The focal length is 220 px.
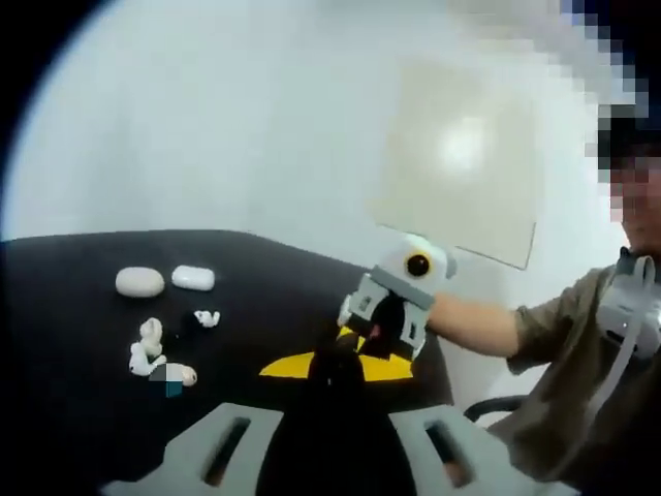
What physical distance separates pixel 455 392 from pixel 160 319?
958 mm

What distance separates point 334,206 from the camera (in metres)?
0.758

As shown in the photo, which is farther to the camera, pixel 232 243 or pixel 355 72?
pixel 355 72

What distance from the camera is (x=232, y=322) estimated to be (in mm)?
194

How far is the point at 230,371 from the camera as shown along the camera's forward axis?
0.422 feet

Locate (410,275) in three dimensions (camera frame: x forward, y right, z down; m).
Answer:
(0.215, 0.074, 0.022)

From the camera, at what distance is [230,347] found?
0.156 m

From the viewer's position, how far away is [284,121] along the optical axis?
76.3 cm

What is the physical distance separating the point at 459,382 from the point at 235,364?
0.865 metres

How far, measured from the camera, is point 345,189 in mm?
742

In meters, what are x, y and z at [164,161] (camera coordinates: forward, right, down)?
(0.416, -0.472, -0.250)

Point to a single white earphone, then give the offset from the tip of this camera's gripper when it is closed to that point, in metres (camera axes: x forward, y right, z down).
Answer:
[209, 318], offset (0.047, -0.117, 0.010)

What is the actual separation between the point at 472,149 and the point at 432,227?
1.122 ft

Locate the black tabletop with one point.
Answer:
[82, 413]

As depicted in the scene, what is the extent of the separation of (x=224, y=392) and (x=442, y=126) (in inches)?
34.88

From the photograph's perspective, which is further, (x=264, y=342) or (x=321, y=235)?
(x=321, y=235)

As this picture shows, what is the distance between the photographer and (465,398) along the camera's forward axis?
0.644m

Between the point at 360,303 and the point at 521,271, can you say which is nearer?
the point at 360,303

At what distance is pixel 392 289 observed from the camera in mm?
229
